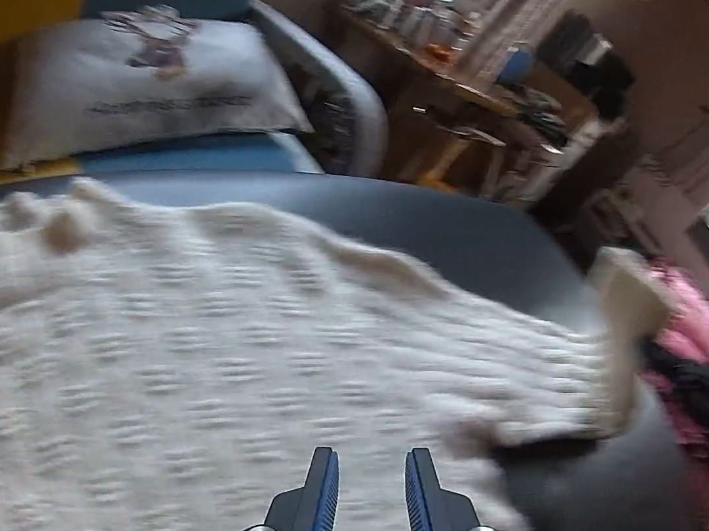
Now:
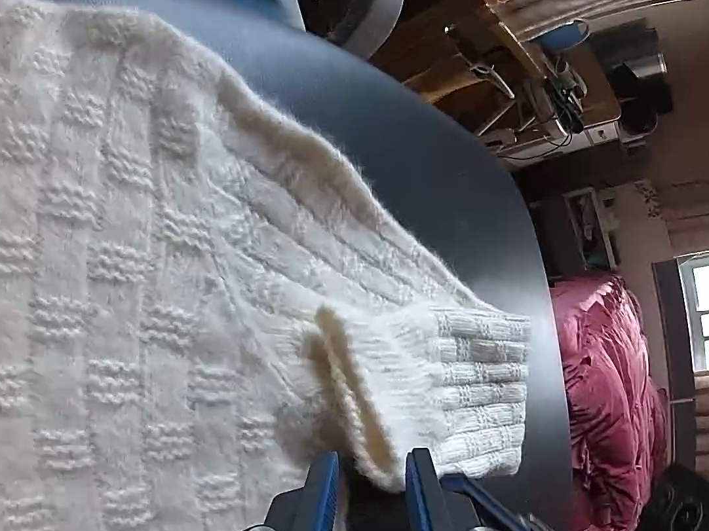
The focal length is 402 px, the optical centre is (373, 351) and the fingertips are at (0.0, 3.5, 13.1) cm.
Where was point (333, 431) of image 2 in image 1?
[478, 431]
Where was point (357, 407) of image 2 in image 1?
[492, 410]
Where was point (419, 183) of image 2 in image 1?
[463, 257]
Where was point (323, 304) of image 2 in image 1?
[441, 358]
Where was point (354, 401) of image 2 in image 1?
[488, 408]
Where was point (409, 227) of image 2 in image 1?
[472, 289]
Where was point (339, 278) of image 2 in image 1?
[442, 339]
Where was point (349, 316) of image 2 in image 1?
[458, 358]
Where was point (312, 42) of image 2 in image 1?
[342, 180]
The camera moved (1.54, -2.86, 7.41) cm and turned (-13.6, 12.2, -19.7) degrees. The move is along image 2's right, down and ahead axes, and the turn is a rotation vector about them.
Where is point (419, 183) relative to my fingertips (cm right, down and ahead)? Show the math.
Same point in image 1: (463, 257)
Lens distortion: small
Corrected for the turn = (463, 257) rotated by (13.6, -12.2, 19.7) degrees = (425, 179)
Disparity in x = 425 - 419 = 6 px, too small to triangulate
Estimated depth ≈ 27.5 cm
Right of the camera ≈ 3.4 cm
Down from the camera ≈ -12.4 cm
Offset = (right, down, depth) - fingertips = (3.4, -12.4, 27.5) - (0.0, 3.5, 13.1) = (3.4, -15.9, 14.4) cm
Would the fingertips close on that exact spot? no
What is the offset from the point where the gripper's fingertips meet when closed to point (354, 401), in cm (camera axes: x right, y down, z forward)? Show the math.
Same point in image 1: (488, 408)
Lens distortion: small
Corrected for the turn = (488, 408) rotated by (13.6, -12.2, 19.7) degrees = (391, 333)
Disparity in y = 333 - 401 = -68 px
Pixels from centre = 333 - 351 = -18 px
Depth = (focal length * move down - pixels from centre * move ahead) / disparity = (402 * (-2.86) - (-18) * 7.41) / (-68) = (-1149.72 - (-133.38)) / (-68) = -1016.34 / (-68) = 14.9 cm
Right of the camera = (x - centre x) * depth / focal length = (354 - 373) * 14.9 / 402 = -0.7 cm
Down from the camera = (y - centre y) * depth / focal length = (401 - 351) * 14.9 / 402 = 1.9 cm
Offset = (right, down, depth) - fingertips = (-0.7, 1.9, 14.9) - (0.0, 3.5, 13.1) = (-0.7, -1.6, 1.8) cm
Would the fingertips close on that exact spot? no
